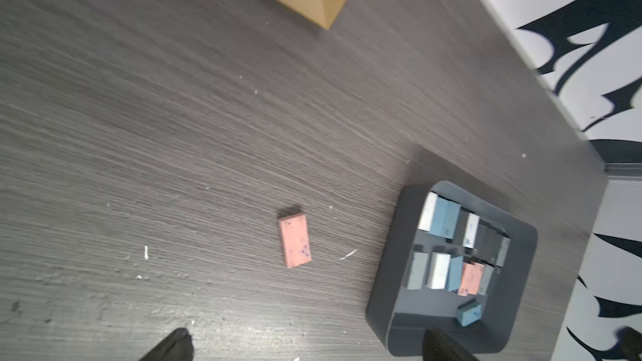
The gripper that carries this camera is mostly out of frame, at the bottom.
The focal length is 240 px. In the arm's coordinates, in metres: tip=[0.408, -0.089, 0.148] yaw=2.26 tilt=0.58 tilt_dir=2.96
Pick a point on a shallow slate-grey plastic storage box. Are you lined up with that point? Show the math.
Shallow slate-grey plastic storage box: at (403, 311)
Spot straight below the gripper: (235, 253)
Error right in the picture ≈ 0.212 m
Error up in the picture ≈ -0.101 m
Picture right, in the arm's axes = (cos(yaw), sin(yaw)) = (cos(2.26), sin(2.26)) = (-0.636, 0.772)
Picture up, in the arm's axes = (-sin(yaw), cos(yaw)) = (-0.772, -0.636)
Move = error right × picture right + error up × picture up = 0.212 × (-0.636, 0.772) + (-0.101) × (-0.772, -0.636) = (-0.057, 0.228) m
New position = tip + move = (0.408, -0.089) + (-0.057, 0.228) = (0.351, 0.139) m
Distance to move = √((-0.057)² + 0.228²) = 0.235 m
Lined up (within 0.02 m)? 0.235 ≥ 0.02, so no
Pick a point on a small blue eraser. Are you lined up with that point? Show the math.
Small blue eraser: at (468, 314)
Spot straight below the gripper: (235, 253)
Error right in the picture ≈ 0.342 m
Error up in the picture ≈ -0.133 m
Picture right, in the arm's axes = (cos(yaw), sin(yaw)) = (cos(2.26), sin(2.26)) = (-0.636, 0.772)
Picture up, in the arm's axes = (-sin(yaw), cos(yaw)) = (-0.772, -0.636)
Move = error right × picture right + error up × picture up = 0.342 × (-0.636, 0.772) + (-0.133) × (-0.772, -0.636) = (-0.115, 0.349) m
New position = tip + move = (0.408, -0.089) + (-0.115, 0.349) = (0.293, 0.260) m
Distance to move = √((-0.115)² + 0.349²) = 0.367 m
Lined up (within 0.02 m)? 0.367 ≥ 0.02, so no
